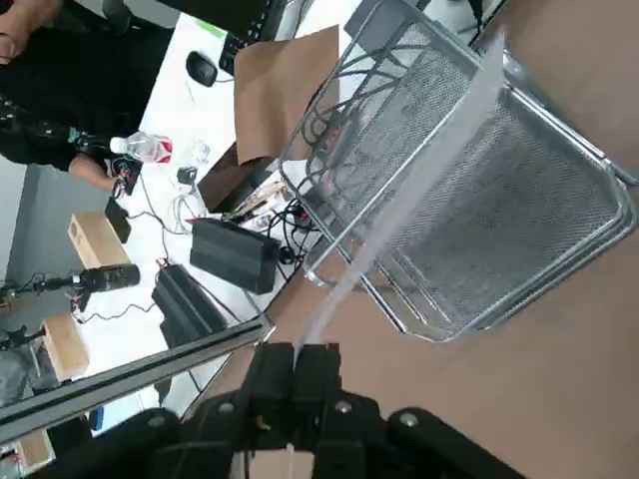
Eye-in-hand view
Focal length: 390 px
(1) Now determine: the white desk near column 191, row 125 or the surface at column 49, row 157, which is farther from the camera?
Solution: the surface at column 49, row 157
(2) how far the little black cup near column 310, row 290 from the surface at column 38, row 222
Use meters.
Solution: no little black cup in view
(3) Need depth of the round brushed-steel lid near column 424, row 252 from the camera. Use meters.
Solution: round brushed-steel lid not found
